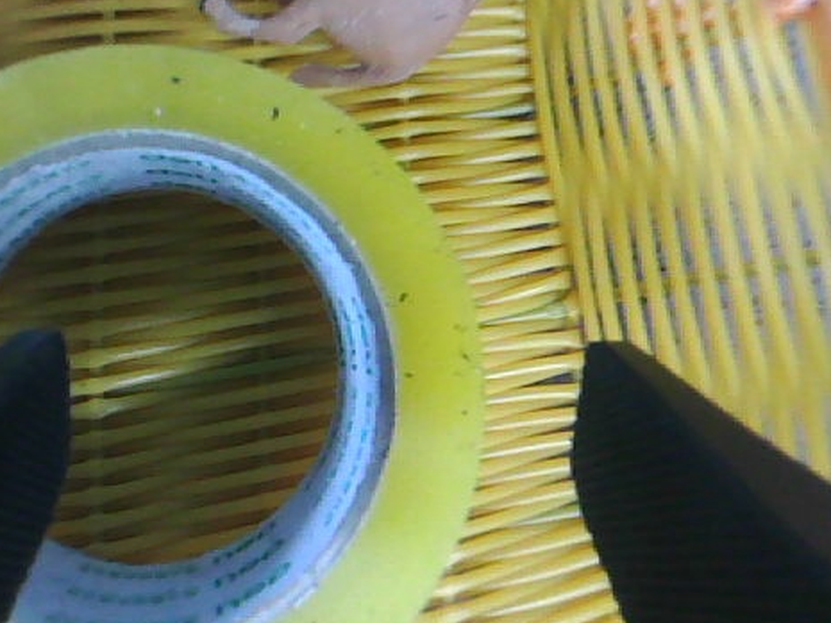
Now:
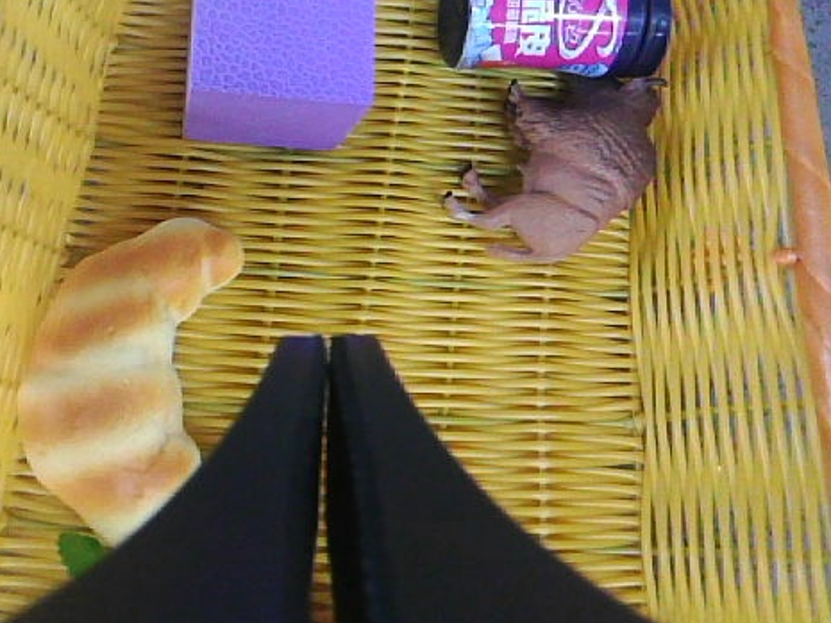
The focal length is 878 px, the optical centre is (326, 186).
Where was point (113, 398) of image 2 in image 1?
out of view
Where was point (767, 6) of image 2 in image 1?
out of view
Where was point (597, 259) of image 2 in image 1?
[478, 59]
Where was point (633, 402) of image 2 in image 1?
[560, 277]
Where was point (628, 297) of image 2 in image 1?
[533, 111]
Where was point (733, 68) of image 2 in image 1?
out of view
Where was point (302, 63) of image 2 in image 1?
out of view
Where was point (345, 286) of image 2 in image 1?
hidden
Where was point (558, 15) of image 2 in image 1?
out of view
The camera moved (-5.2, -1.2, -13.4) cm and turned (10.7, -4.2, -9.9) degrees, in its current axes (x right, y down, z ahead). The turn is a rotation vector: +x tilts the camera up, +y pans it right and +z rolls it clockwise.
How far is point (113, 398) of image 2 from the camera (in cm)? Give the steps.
Same point in image 1: out of view, so can't triangulate
Estimated depth: about 26.5 cm
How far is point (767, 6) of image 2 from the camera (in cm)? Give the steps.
Same point in image 1: out of view, so can't triangulate
Estimated depth: about 33.0 cm
